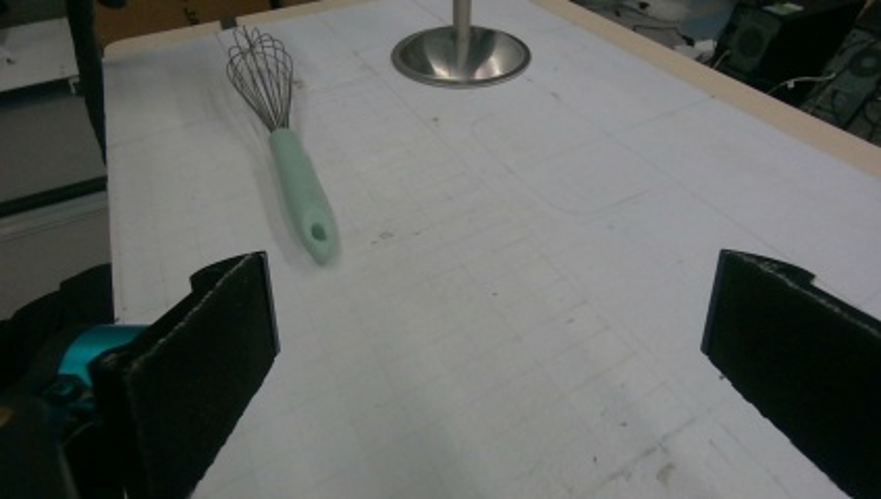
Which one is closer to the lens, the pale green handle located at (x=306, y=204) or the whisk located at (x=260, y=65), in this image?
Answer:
pale green handle
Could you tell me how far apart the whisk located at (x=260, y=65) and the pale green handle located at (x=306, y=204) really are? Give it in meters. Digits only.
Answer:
0.271
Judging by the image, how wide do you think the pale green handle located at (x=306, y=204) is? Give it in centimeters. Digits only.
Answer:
2.4
